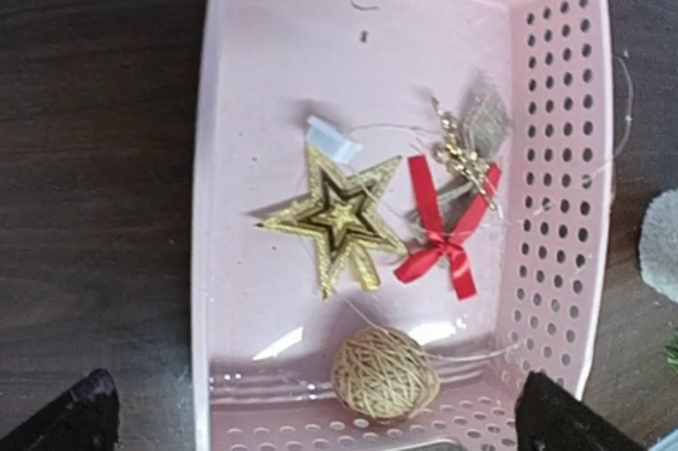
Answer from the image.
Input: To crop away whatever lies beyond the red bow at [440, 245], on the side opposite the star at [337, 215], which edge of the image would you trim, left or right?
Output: Right
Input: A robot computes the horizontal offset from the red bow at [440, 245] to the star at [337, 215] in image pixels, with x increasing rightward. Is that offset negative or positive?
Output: Negative
